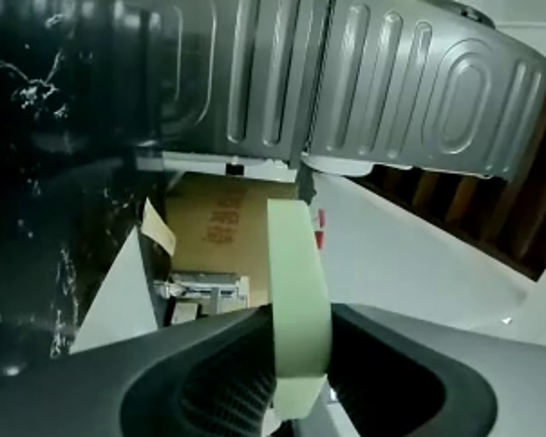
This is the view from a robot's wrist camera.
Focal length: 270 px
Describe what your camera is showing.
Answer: Two black gripper fingers hold a pale green block, with a brown cardboard box behind it, a dark marbled surface on the left and ridged grey plastic along the top.
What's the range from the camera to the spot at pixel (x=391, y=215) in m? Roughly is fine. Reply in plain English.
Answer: I'd estimate 2.2 m.
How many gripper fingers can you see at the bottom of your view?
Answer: Two
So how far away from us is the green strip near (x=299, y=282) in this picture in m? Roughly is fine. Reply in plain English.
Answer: It's about 0.1 m away.
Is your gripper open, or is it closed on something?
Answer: Closed on something
